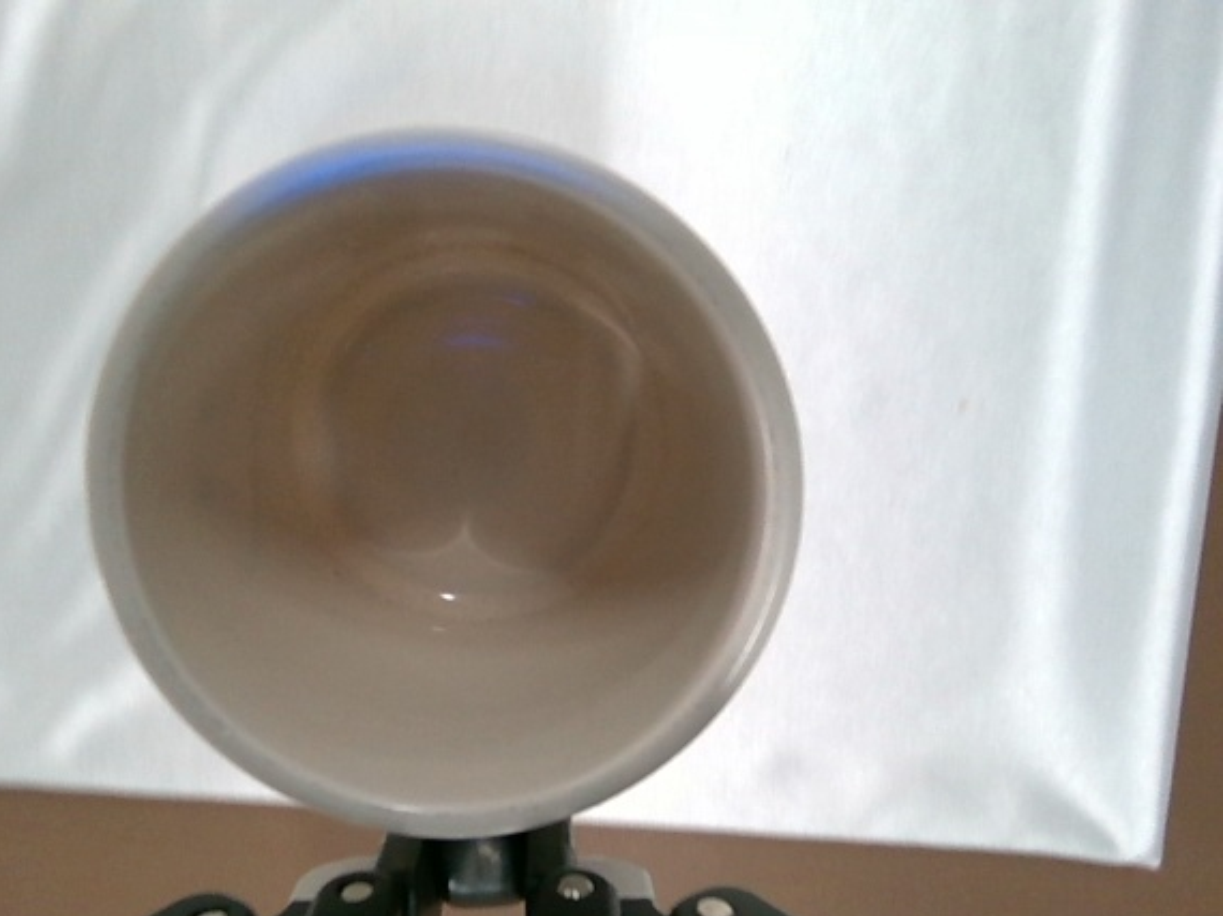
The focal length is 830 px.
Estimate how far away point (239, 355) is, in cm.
14.6
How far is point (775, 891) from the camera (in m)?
0.29
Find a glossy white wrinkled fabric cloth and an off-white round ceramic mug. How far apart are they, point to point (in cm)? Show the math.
Glossy white wrinkled fabric cloth: at (958, 202), depth ≈ 26.9 cm
Off-white round ceramic mug: at (447, 481), depth ≈ 18.6 cm
Gap across the image ≈ 18.3 cm
Depth gap = 26.9 - 18.6 = 8.3 cm
Straight-line distance = √(gap across the image² + depth gap²) = √(18.3² + 8.3²) = 20.1 cm
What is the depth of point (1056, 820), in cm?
28.3
